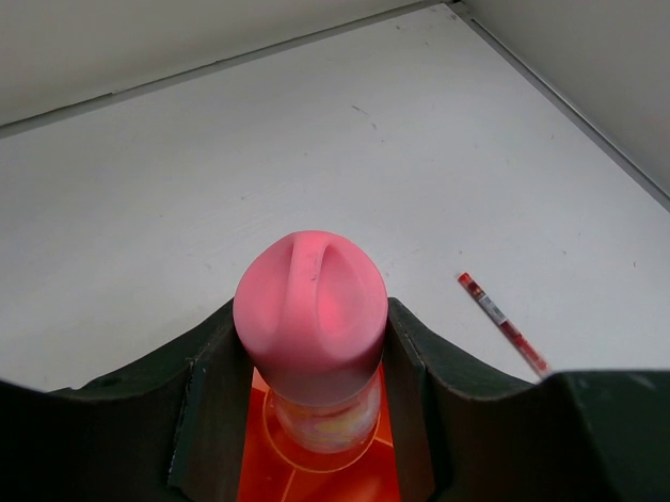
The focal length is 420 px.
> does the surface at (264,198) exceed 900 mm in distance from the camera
no
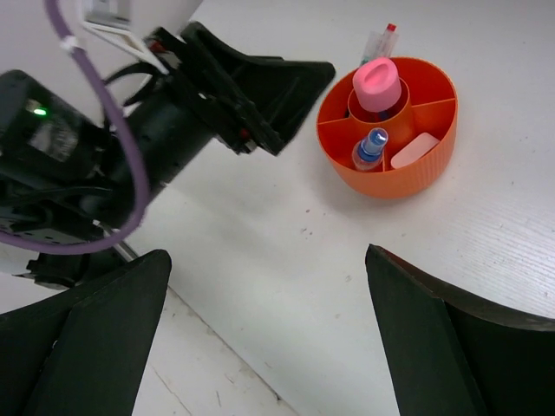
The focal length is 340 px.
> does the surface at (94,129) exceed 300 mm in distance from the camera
no
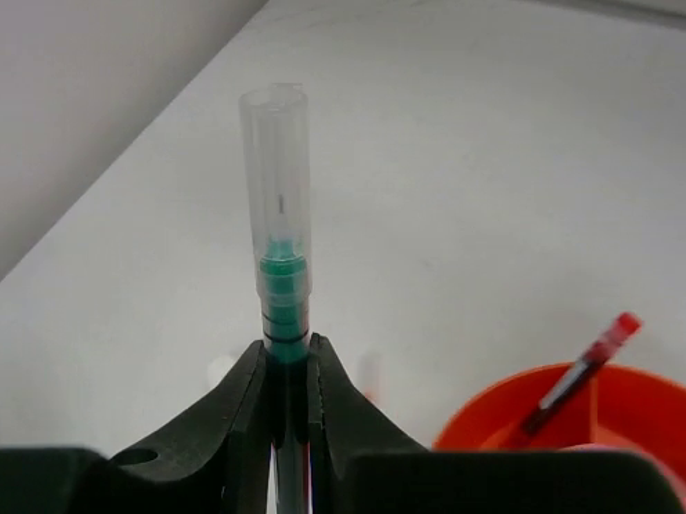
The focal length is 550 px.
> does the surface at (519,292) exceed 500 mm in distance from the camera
no
